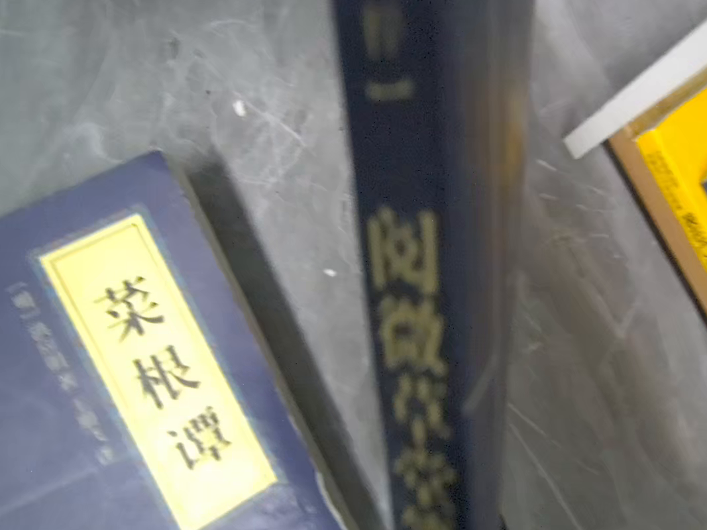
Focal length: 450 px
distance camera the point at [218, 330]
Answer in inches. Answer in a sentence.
The distance between the lens and the point at [218, 330] is 6.1 inches.
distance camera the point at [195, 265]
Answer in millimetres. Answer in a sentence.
From where the picture was taken, the point at [195, 265] is about 155 millimetres away.
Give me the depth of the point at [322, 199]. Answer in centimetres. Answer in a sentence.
The point at [322, 199] appears at a camera distance of 18.7 centimetres.
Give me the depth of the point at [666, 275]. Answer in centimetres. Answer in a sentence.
The point at [666, 275] has a depth from the camera of 21.0 centimetres.
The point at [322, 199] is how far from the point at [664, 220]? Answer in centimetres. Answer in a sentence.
A straight line from the point at [664, 220] to the point at [322, 199] would be 15.0 centimetres long.
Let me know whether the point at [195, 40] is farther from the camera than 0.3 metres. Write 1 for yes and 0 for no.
0
